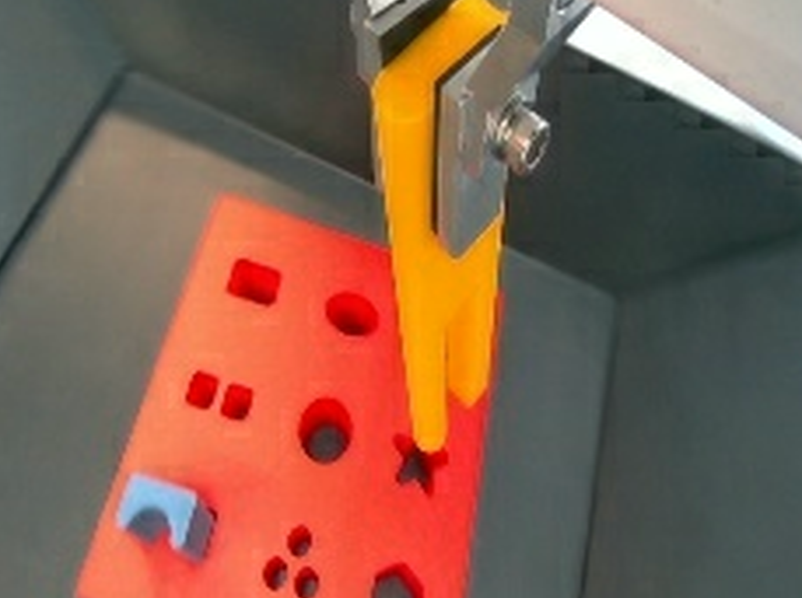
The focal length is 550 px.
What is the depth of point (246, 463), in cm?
36.0
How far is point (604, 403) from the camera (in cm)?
46.4
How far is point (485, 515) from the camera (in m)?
0.418
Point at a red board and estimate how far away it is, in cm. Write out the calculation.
Location: (285, 326)
Endpoints: (149, 397), (473, 508)
Apparent span = sqrt((473 - 149)**2 + (508 - 397)**2) = 342 px
True span ~ 22.6 cm
Distance from the camera = focal length * true span / apparent span = 550 * 22.6 / 342 = 36.3 cm
